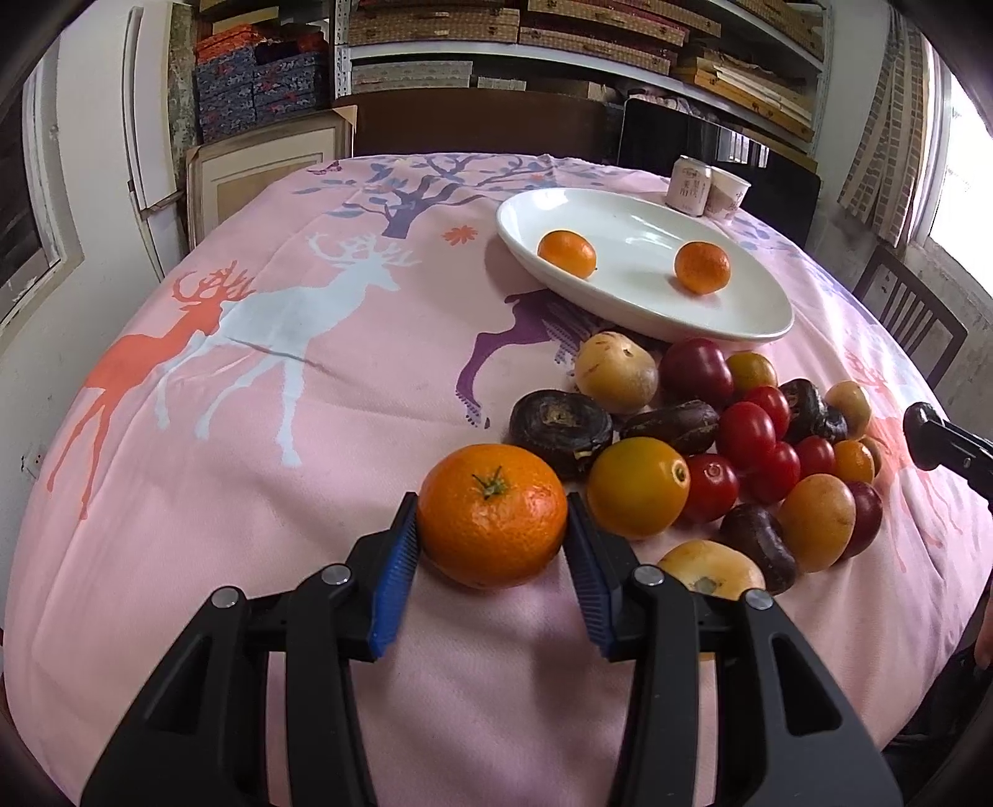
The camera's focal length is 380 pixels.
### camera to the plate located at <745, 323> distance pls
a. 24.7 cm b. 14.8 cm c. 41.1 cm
a

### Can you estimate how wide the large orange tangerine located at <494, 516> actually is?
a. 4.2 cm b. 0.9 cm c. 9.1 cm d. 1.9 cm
a

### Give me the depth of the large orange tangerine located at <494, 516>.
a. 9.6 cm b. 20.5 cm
a

